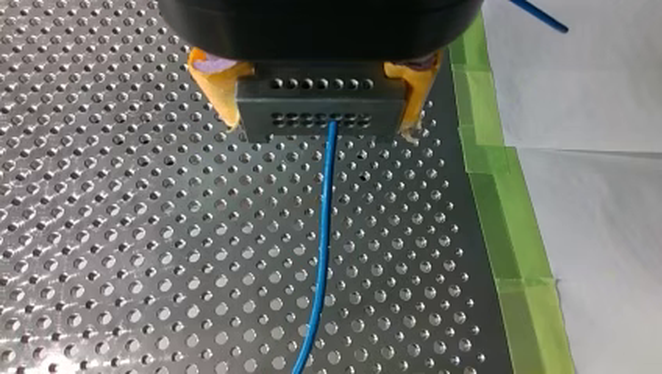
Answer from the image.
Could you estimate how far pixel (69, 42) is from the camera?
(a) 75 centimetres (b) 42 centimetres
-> (b)
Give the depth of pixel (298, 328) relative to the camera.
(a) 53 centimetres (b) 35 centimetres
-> (b)
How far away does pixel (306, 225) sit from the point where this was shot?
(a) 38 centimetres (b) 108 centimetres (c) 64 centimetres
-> (a)
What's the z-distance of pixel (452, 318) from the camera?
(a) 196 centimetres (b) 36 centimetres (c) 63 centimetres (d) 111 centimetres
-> (b)
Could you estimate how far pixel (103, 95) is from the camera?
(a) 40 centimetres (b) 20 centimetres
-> (a)
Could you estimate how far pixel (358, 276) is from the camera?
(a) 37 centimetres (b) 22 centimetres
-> (a)
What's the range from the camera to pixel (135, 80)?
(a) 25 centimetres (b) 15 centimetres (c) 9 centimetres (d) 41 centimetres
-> (d)
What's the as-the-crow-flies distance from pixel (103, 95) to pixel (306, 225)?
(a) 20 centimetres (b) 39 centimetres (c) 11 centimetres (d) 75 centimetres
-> (a)
